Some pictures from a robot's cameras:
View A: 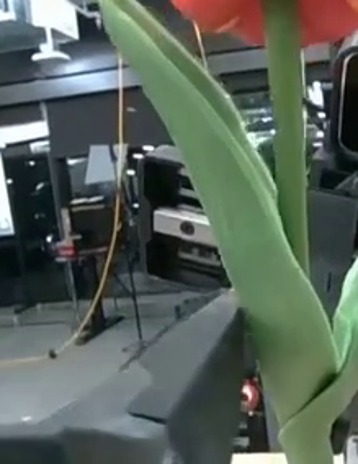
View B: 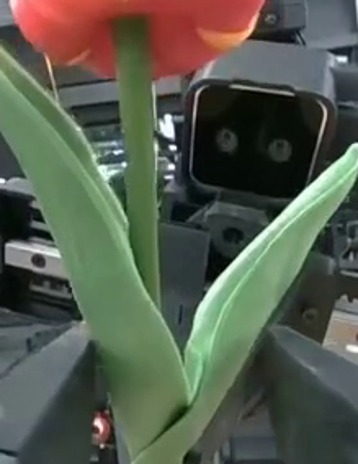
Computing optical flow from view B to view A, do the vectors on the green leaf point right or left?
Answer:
right
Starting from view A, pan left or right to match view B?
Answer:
right
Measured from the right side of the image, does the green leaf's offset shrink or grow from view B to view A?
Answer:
shrink
